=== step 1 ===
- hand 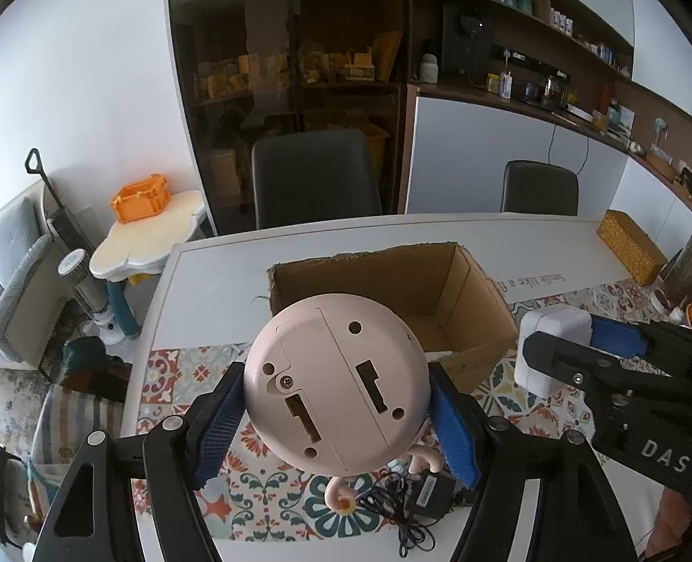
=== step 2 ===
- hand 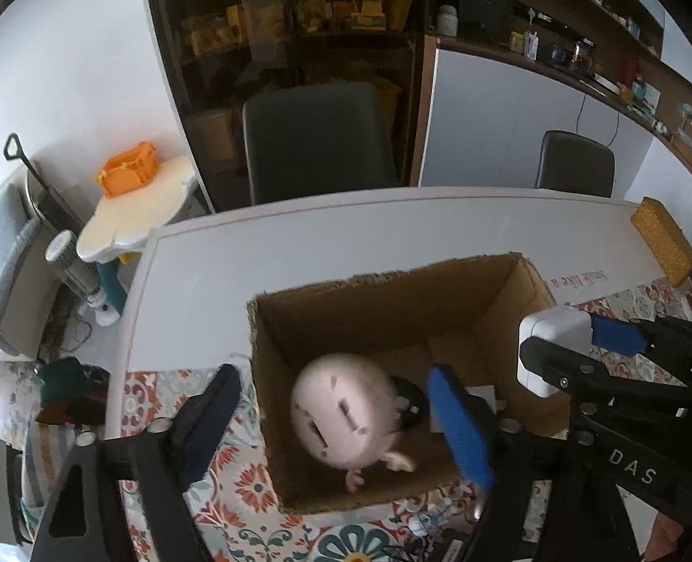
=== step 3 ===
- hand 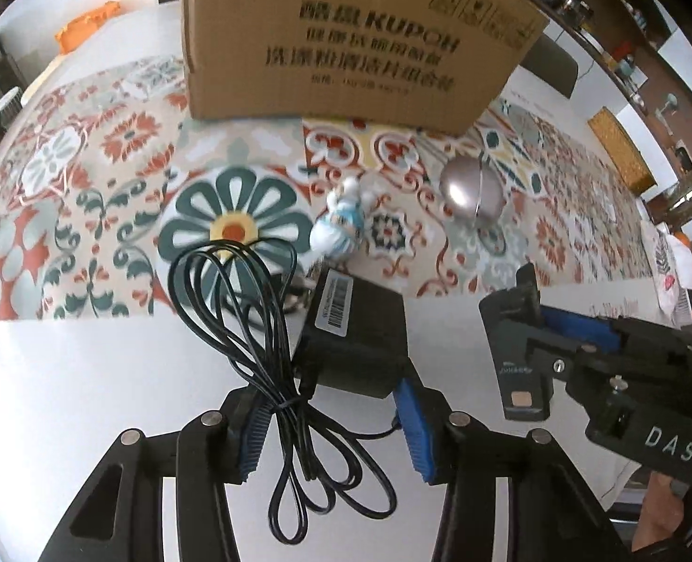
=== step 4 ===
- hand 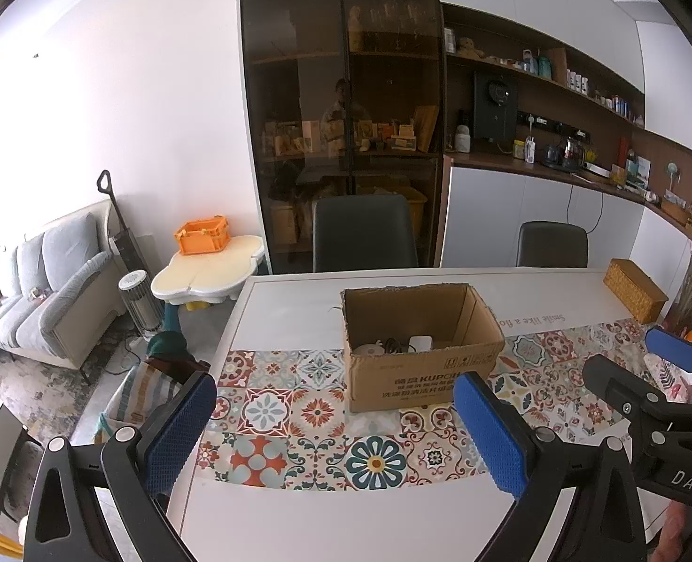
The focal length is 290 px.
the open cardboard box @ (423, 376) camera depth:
0.396 m
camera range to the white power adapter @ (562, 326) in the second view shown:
0.118 m
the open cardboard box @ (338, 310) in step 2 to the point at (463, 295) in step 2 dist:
0.117 m
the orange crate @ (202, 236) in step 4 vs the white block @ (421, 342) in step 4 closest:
The white block
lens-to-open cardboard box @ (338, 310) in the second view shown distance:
0.230 m
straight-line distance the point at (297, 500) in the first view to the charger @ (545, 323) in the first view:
0.311 m
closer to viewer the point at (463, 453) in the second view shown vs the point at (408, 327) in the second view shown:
The point at (463, 453) in the second view shown
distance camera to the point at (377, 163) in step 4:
1.307 m
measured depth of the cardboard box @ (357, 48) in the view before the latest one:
0.135 m
